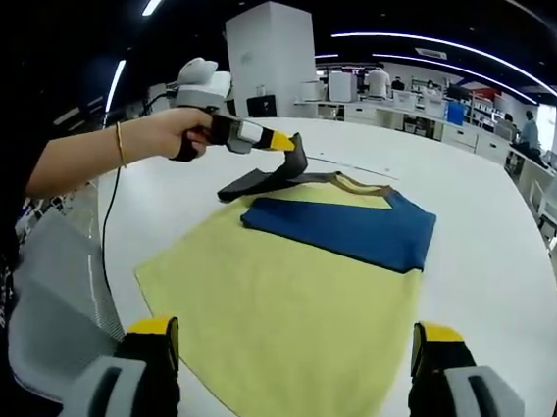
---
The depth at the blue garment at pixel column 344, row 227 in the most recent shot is 30 cm.
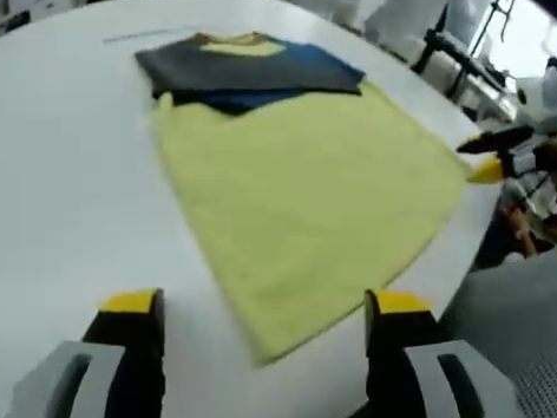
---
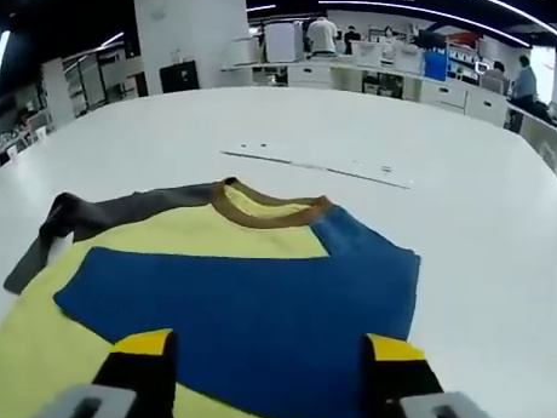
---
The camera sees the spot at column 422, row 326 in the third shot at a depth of 15 cm.
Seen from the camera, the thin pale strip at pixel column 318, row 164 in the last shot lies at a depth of 35 cm.
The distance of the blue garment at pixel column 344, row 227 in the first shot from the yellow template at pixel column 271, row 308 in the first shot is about 16 cm.
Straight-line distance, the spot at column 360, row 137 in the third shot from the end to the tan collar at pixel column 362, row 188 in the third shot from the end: 46 cm.
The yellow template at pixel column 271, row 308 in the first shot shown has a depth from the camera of 20 cm.
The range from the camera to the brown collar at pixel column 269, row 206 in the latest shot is 27 cm.
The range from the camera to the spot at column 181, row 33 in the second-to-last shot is 35 cm.
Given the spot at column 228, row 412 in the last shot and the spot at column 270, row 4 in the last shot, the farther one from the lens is the spot at column 270, row 4 in the last shot.
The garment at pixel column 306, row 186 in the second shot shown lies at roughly 20 cm from the camera.
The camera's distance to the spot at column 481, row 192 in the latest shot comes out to 28 cm.
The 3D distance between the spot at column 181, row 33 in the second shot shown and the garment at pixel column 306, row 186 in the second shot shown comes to 38 cm.
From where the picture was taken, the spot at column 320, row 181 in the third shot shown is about 31 cm away.
